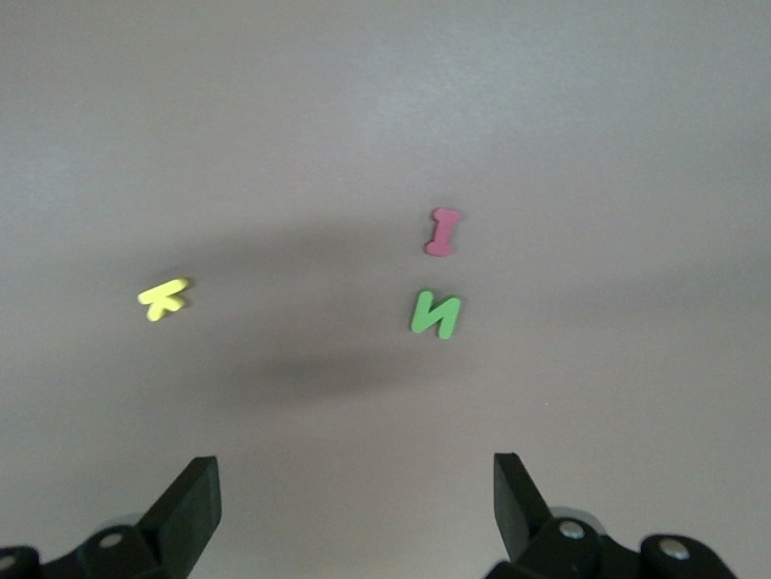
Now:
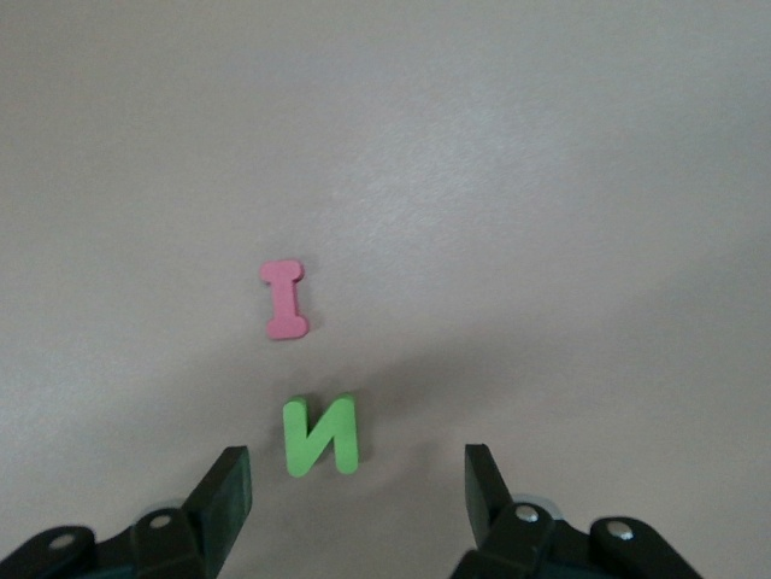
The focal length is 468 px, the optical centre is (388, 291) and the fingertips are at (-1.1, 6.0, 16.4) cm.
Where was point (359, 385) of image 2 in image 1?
[464, 294]
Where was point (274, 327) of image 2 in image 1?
[430, 246]
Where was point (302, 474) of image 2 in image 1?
[419, 332]
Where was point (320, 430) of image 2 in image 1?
[436, 311]
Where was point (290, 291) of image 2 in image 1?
[448, 229]
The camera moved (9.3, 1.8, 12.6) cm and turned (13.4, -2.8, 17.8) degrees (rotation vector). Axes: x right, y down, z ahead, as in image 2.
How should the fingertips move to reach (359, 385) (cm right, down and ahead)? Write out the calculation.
Match in image 1: (464, 294)
Lens distortion: small
Without the rotation = (464, 294) rotated by (-13.4, 2.8, -17.8) degrees = (504, 376)
Shift in x = 504 - 359 = 145 px
Pixels from centre = 504 - 388 = 116 px
Depth = (focal length * move right - pixels from centre * move ahead) / shift = (468 * 9.3 - 116 * 12.6) / 145 = (4352.4 - 1461.6) / 145 = 2890.8 / 145 = 19.9 cm
Right of the camera = (x - centre x) * depth / focal length = (359 - 388) * 19.9 / 468 = -1.2 cm
Down from the camera = (y - centre y) * depth / focal length = (385 - 291) * 19.9 / 468 = 4.0 cm
From the fingertips = (right, down, depth) - fingertips = (-1.2, 4.0, 19.9) - (-1.1, 6.0, 16.4) = (-0.1, -2.0, 3.5) cm
Would the fingertips close on that exact spot? no
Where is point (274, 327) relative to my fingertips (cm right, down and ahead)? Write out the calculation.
Match in image 1: (430, 246)
Lens distortion: small
Without the rotation = (430, 246) rotated by (-13.4, 2.8, -17.8) degrees = (454, 340)
Shift in x = 454 - 274 = 180 px
Pixels from centre = 454 - 388 = 66 px
Depth = (focal length * move right - pixels from centre * move ahead) / shift = (468 * 9.3 - 66 * 12.6) / 180 = (4352.4 - 831.6) / 180 = 3520.8 / 180 = 19.6 cm
Right of the camera = (x - centre x) * depth / focal length = (274 - 388) * 19.6 / 468 = -4.8 cm
Down from the camera = (y - centre y) * depth / focal length = (327 - 291) * 19.6 / 468 = 1.5 cm
From the fingertips = (right, down, depth) - fingertips = (-4.8, 1.5, 19.6) - (-1.1, 6.0, 16.4) = (-3.7, -4.5, 3.2) cm
Would the fingertips close on that exact spot? no
